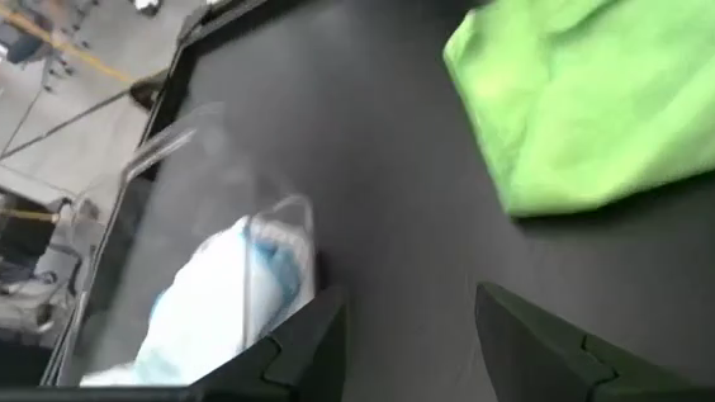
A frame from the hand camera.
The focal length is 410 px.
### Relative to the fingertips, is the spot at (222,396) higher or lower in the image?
The spot at (222,396) is lower in the image.

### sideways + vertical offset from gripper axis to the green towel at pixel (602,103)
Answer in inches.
You'd move 4.6 in right and 1.8 in up.

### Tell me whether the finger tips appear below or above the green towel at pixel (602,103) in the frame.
In the frame, the finger tips are below the green towel at pixel (602,103).

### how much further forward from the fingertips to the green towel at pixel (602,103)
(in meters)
About 0.147 m.

